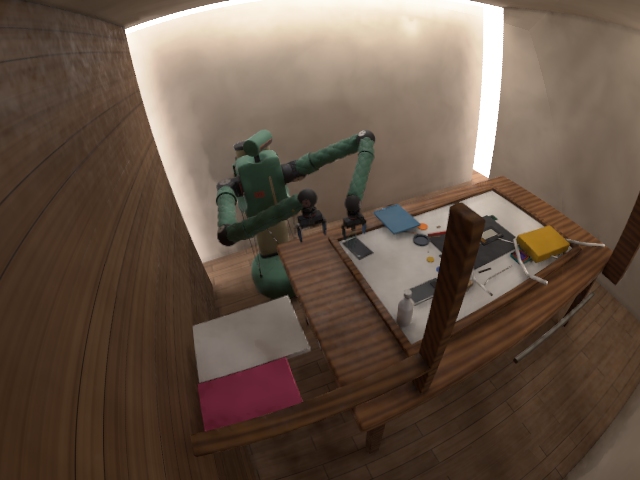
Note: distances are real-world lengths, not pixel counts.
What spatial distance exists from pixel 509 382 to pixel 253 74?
2.95 m

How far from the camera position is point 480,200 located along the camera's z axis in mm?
2020

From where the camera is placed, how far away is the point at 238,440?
2.562 ft

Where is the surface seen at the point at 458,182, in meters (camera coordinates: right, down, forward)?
(1.794, -0.745, 3.690)

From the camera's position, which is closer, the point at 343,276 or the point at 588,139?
the point at 343,276

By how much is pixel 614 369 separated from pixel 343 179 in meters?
3.04

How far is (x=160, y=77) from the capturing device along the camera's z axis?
192.3 cm

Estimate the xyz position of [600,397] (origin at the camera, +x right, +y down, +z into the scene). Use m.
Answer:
(1.981, 1.113, 1.335)

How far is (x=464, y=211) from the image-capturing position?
23.33 inches

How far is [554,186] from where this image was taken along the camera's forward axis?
7.899ft

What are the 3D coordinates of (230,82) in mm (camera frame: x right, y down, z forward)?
(-707, -1245, 2160)

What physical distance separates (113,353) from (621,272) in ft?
8.16

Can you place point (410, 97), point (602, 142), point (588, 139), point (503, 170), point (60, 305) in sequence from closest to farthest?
point (60, 305), point (602, 142), point (588, 139), point (410, 97), point (503, 170)

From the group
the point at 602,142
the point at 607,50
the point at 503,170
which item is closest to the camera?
the point at 607,50

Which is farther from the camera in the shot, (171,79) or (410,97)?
(410,97)

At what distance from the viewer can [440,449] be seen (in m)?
1.42

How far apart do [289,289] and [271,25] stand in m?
2.13

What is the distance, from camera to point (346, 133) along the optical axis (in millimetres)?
2784

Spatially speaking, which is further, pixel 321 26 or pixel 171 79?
pixel 321 26

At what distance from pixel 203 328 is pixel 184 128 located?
166.9 centimetres

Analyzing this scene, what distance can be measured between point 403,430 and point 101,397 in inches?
64.60

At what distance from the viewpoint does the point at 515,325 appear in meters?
1.21

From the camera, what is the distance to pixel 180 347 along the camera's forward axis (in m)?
1.22
